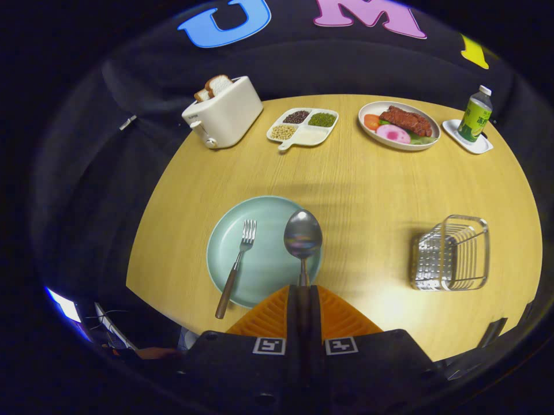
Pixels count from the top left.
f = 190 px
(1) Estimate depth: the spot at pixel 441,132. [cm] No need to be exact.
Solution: 30
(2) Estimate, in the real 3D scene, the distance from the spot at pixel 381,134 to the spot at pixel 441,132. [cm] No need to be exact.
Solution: 19
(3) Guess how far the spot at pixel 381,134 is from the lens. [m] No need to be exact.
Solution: 0.35
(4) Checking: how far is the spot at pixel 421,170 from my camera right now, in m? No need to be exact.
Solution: 0.28
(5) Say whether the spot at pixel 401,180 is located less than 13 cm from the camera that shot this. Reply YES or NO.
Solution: NO
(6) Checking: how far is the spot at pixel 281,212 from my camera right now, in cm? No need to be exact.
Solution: 33
